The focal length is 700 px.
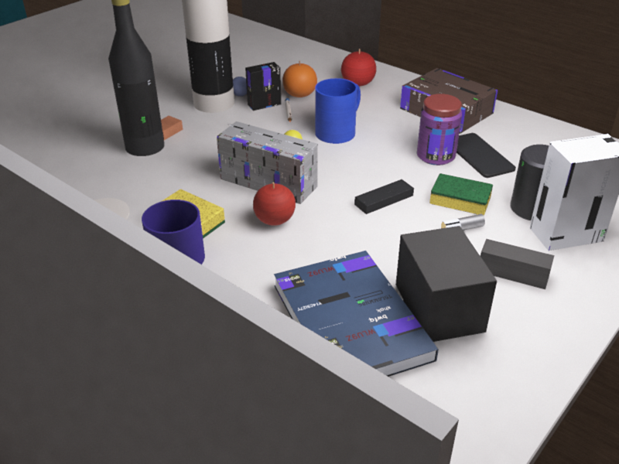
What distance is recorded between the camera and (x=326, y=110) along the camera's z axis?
1338 millimetres

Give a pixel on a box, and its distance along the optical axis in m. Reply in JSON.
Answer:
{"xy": [263, 86], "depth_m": 1.463}

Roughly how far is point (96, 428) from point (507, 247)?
2.075ft

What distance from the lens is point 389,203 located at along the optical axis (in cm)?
120.5

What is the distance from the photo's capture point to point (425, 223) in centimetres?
116.7

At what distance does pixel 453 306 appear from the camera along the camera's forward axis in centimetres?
91.9

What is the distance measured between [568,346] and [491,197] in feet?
1.169

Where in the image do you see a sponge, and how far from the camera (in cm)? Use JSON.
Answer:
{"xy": [461, 194], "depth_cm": 118.6}

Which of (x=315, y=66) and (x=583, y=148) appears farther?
(x=315, y=66)

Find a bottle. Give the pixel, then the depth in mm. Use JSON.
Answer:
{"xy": [135, 86], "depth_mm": 1253}

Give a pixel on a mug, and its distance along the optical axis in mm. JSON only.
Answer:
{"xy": [336, 110], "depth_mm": 1332}

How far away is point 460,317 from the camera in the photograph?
93.6cm

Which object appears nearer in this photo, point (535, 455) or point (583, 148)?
point (535, 455)

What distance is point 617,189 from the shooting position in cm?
106.3

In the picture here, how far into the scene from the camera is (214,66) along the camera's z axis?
4.654 ft

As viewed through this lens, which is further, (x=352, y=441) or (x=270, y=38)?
(x=270, y=38)

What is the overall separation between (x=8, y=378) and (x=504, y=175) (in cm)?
90.4

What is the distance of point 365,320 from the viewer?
3.130 ft

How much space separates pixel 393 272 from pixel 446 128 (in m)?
0.334

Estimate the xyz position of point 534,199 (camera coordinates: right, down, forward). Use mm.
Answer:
(368, -54, 1143)

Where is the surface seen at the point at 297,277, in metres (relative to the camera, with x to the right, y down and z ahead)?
(-0.018, 0.066, 1.025)
